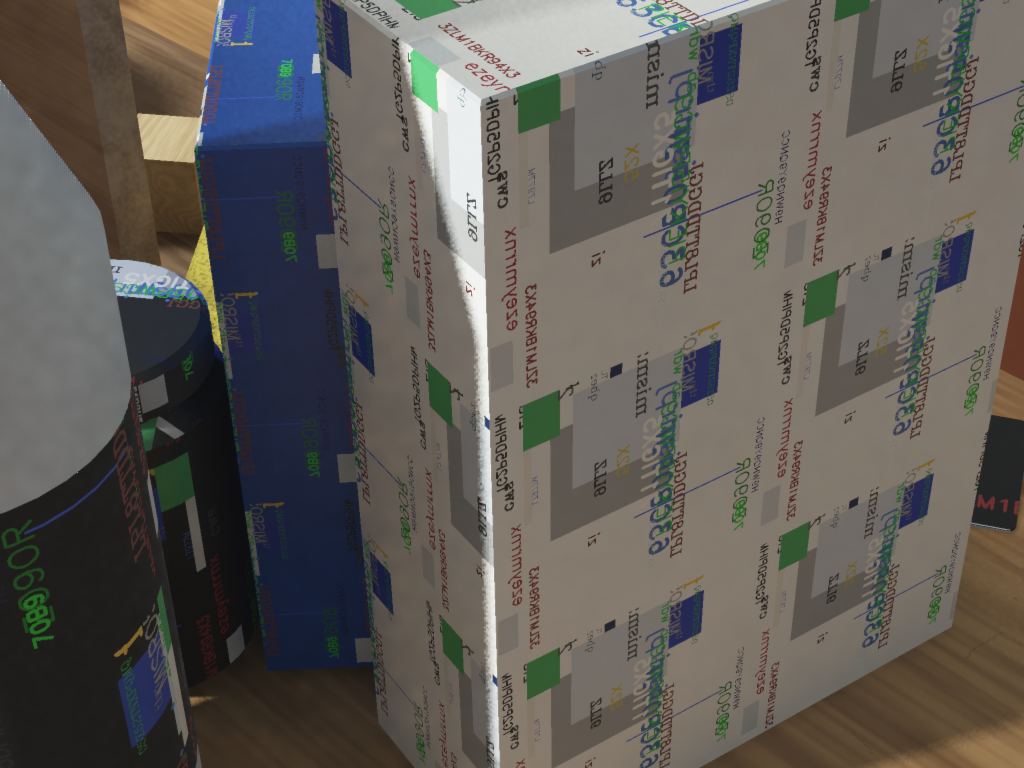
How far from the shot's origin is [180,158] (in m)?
0.666

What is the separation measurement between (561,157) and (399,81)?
0.034 m

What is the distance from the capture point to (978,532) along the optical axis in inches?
21.86

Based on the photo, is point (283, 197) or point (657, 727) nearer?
point (283, 197)

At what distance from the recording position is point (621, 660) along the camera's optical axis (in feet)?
1.439

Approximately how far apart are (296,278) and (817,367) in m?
0.122

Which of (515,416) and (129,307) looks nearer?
(515,416)

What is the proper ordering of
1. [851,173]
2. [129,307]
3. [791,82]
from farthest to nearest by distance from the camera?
[129,307], [851,173], [791,82]

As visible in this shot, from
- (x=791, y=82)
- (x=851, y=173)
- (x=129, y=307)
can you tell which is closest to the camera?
(x=791, y=82)

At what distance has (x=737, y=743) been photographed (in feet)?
1.607

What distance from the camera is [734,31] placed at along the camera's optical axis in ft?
1.150

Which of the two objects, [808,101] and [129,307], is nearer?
[808,101]

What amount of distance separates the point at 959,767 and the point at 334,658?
0.555 ft

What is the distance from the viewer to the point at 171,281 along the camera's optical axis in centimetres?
46.9

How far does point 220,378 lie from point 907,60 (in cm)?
18.8

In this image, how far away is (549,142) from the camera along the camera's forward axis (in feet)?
1.110

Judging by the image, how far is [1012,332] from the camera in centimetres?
171.7

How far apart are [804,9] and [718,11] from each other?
20 millimetres

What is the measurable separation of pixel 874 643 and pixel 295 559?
158 millimetres

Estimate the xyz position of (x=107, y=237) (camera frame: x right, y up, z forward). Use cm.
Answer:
(-13.1, 4.7, 60.0)

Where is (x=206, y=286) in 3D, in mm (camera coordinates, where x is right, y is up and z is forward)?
(-96, 31, 586)

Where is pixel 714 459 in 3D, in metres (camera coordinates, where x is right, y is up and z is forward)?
(0.046, -0.017, 0.418)

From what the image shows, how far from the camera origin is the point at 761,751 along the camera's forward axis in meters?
0.490
